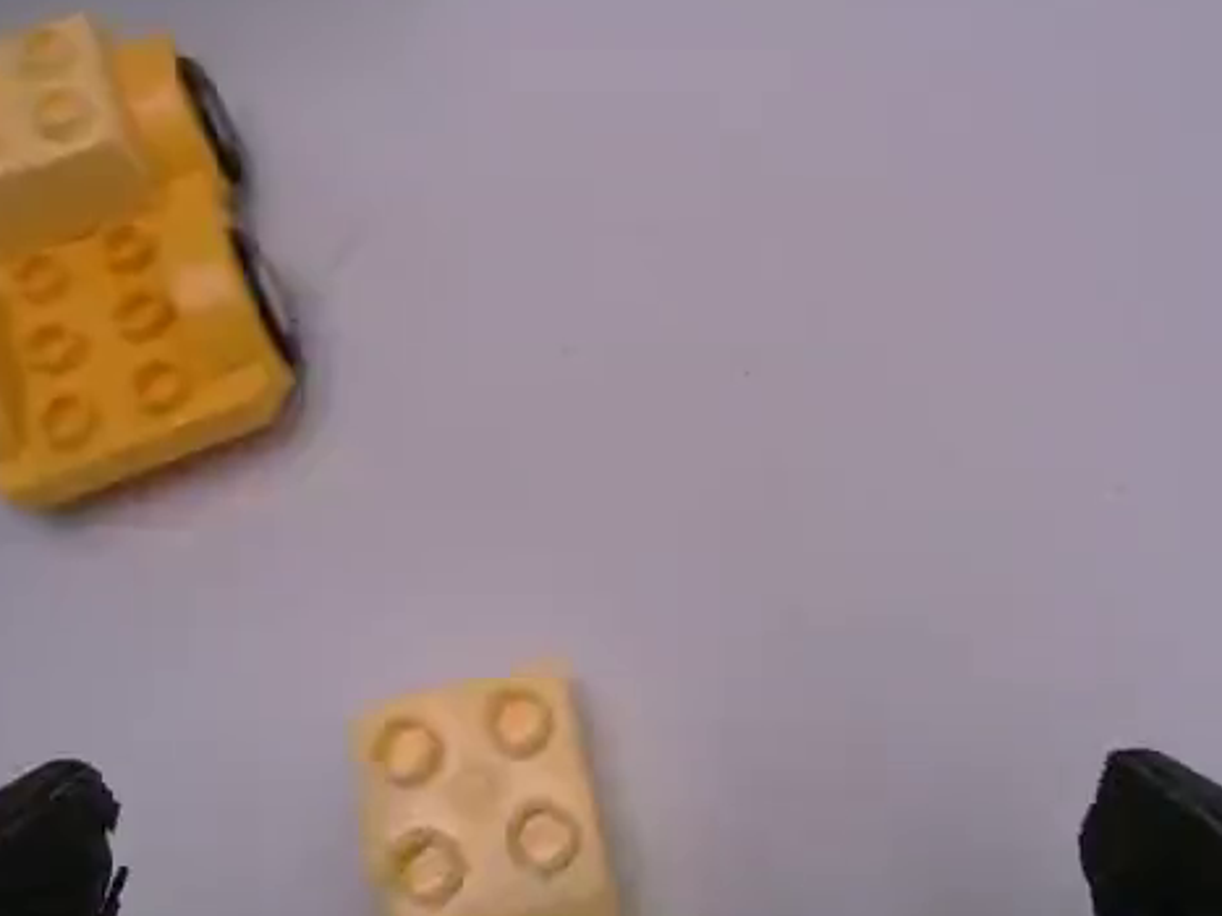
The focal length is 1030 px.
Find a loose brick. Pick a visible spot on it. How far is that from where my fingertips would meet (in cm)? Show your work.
Where the fingertips would meet: at (604, 815), depth ≈ 9.5 cm
Loose brick: at (503, 867), depth ≈ 13.9 cm
Forward = object depth − fingertip depth = 13.9 − 9.5 = 4.4 cm
Right of the fingertips ≈ -1.3 cm
Down from the fingertips ≈ 2.3 cm
Distance = √(forward² + right² + down²) = √(4.4² + (-1.3)² + 2.3²) = 5.1 cm
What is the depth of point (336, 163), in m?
0.223
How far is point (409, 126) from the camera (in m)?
0.227
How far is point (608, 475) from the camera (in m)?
0.186
